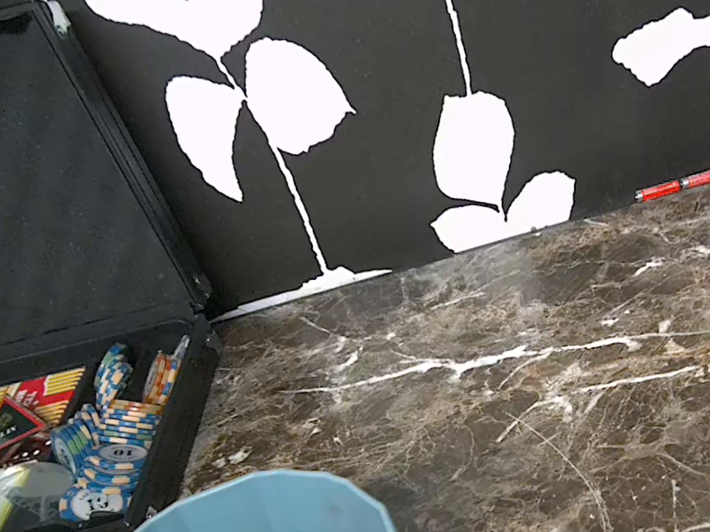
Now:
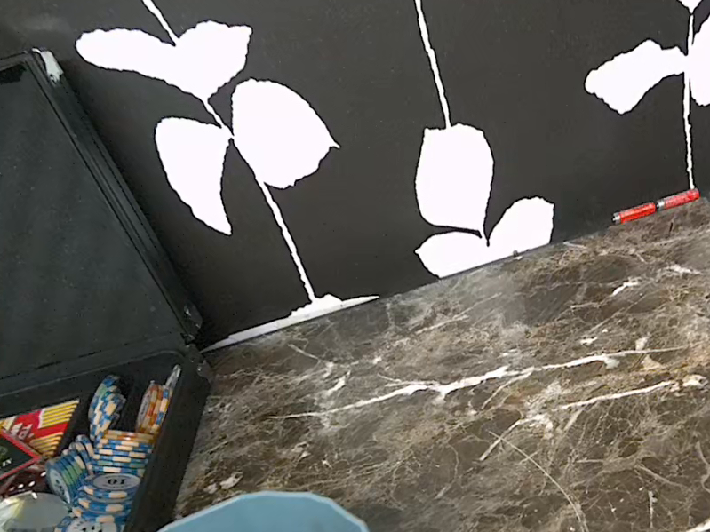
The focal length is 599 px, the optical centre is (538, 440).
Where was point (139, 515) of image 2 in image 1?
[145, 488]
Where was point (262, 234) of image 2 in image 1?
[274, 202]
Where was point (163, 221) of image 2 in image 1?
[172, 185]
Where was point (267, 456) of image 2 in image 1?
[277, 431]
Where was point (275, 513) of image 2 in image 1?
[290, 492]
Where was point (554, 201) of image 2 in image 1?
[576, 176]
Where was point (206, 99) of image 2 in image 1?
[219, 57]
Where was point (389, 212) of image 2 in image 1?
[405, 183]
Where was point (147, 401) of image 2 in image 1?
[155, 371]
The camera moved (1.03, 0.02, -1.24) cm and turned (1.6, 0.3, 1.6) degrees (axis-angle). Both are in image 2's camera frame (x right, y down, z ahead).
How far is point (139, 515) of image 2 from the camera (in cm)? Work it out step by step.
In image 1: (145, 488)
Lens distortion: small
Corrected for the turn = (145, 488) rotated by (-1.6, -0.3, -1.6) degrees = (141, 516)
Parallax in x = 141 - 139 = 2 px, too small to triangulate
Estimated depth ≈ 39.8 cm
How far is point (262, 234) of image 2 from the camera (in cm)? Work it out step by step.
In image 1: (274, 202)
Lens distortion: small, but non-square pixels can throw off triangulation
Estimated depth ≈ 53.7 cm
